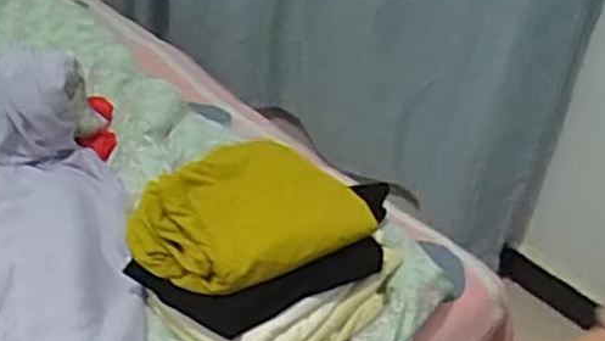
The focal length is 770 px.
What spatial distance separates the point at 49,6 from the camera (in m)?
1.618

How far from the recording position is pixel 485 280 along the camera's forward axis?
127.6cm

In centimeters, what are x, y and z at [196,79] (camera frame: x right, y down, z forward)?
(-22.1, -18.9, 159.8)

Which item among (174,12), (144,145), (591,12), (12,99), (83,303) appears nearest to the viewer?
(83,303)

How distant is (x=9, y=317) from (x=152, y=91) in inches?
21.97

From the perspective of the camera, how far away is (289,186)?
1104mm

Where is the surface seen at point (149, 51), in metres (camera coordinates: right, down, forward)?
(-0.321, -0.248, 1.598)

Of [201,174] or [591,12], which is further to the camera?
[591,12]

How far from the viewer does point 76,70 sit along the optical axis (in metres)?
1.219

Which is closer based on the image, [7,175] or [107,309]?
[107,309]

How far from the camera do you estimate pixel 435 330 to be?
1.156m

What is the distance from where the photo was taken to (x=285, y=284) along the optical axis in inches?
39.59

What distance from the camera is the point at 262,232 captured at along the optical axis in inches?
39.52

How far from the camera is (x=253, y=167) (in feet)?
3.645

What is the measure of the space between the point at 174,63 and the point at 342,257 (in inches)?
28.55

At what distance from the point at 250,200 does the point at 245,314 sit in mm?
163

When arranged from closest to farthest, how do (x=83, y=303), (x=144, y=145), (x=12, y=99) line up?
1. (x=83, y=303)
2. (x=12, y=99)
3. (x=144, y=145)

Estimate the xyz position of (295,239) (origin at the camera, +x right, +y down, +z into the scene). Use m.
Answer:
(-0.010, 0.093, 1.028)

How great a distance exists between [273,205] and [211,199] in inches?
3.49

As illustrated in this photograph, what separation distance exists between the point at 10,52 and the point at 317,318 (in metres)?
0.643

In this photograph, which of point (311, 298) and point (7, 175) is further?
point (7, 175)

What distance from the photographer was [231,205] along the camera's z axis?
1.030m

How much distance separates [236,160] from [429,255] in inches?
13.41
